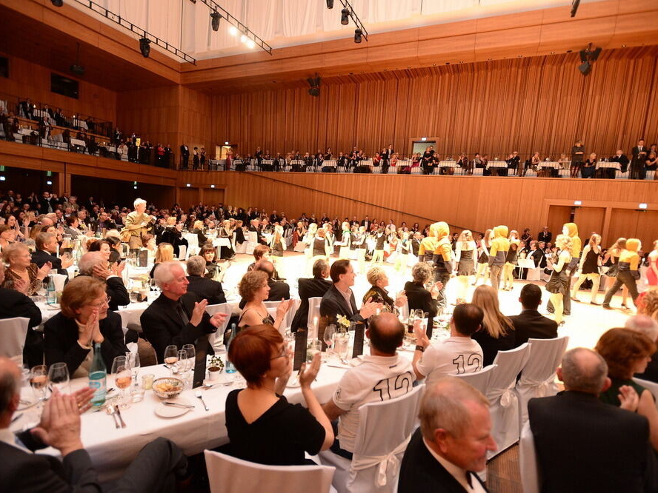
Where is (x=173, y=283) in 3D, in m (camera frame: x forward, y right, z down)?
(2.89, -1.18, 0.28)

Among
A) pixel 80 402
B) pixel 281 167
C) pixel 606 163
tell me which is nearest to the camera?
pixel 80 402

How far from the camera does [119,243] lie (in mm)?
5352

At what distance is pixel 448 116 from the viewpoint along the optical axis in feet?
55.8

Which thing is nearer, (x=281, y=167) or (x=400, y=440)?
(x=400, y=440)

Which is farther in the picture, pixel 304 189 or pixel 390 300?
pixel 304 189

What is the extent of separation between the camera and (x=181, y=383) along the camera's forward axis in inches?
85.1

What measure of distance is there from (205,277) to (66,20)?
15.2 metres

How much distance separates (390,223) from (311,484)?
14.0 m

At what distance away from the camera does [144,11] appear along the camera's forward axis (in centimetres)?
1598

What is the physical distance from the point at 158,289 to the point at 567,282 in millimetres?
6466

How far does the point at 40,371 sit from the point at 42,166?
15.1 meters

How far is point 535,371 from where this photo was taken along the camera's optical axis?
3.11 meters

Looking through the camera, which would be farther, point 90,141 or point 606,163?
point 90,141

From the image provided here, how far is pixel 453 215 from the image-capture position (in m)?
14.6

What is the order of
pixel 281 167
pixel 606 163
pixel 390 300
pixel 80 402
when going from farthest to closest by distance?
pixel 281 167, pixel 606 163, pixel 390 300, pixel 80 402

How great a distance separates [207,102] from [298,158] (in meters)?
6.90

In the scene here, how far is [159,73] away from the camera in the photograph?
712 inches

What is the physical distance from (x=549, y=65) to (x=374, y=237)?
33.3ft

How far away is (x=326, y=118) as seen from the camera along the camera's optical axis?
63.7 ft

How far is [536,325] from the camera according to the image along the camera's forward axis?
3155 millimetres

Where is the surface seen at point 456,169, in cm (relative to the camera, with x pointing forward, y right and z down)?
(1460, 488, -293)

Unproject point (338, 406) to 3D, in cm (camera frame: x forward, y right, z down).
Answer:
(207, 5, 87)
